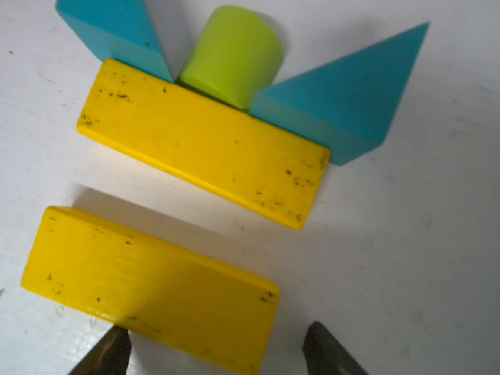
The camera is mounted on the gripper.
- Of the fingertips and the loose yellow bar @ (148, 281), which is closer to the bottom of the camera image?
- The fingertips
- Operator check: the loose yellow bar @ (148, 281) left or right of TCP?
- Left
